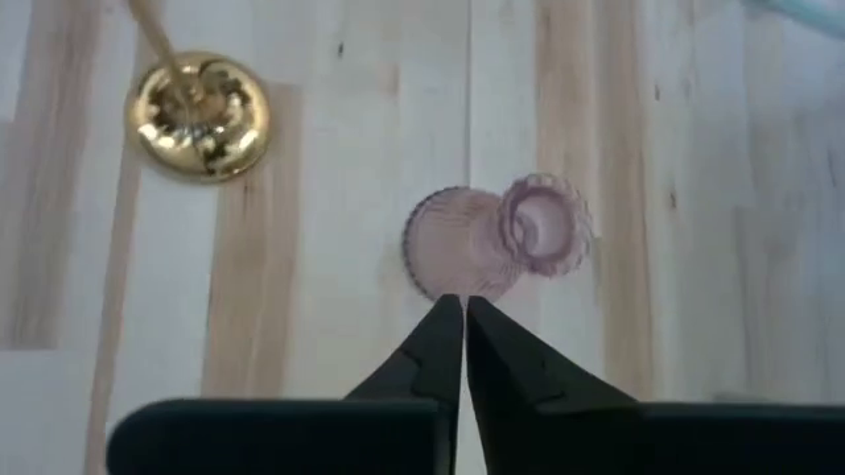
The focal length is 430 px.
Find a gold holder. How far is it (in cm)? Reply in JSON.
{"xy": [198, 106], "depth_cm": 21.0}
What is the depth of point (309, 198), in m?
0.23
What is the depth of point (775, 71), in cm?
33.2
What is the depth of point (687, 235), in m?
0.29
